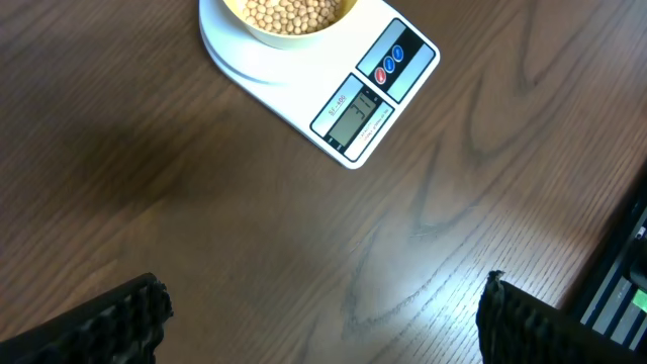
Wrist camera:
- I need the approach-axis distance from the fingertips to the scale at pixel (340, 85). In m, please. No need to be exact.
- 0.25 m
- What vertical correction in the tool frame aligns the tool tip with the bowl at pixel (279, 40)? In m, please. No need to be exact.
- up: 0.06 m
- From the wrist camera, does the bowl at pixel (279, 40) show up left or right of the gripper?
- left
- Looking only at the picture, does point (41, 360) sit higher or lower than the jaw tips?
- lower
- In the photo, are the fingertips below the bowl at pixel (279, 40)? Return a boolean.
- true
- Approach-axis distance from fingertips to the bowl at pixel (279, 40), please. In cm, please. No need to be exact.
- 21 cm
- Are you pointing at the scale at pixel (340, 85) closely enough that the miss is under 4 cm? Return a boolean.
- true
